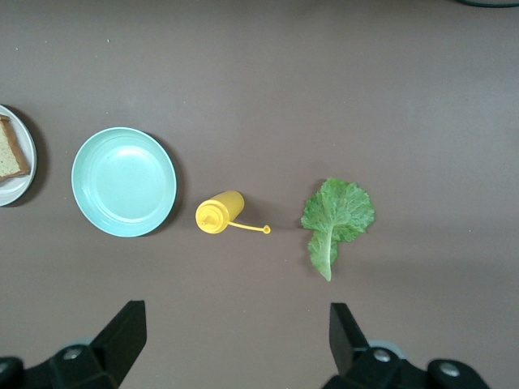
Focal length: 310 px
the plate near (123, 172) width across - 197 mm
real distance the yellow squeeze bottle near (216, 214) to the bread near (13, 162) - 434 mm
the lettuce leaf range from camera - 537 mm
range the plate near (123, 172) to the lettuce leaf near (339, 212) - 397 mm
